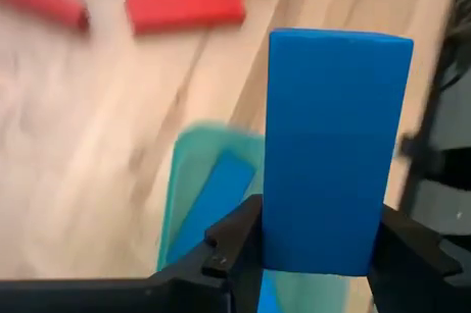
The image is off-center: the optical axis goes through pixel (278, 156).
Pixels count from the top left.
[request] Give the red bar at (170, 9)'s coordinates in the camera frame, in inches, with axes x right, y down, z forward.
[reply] (-3.3, -4.4, 10.0)
